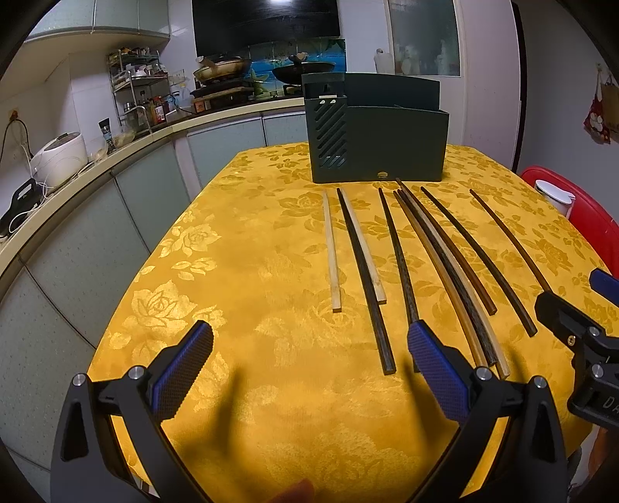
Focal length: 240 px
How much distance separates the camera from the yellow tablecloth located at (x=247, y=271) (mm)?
210
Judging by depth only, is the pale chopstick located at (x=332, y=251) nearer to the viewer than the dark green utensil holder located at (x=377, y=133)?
Yep
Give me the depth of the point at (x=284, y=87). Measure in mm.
1033
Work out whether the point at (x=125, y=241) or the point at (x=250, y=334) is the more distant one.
point at (x=125, y=241)
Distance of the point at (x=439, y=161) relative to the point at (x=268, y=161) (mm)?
330
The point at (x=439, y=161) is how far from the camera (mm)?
305
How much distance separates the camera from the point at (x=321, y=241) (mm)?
233
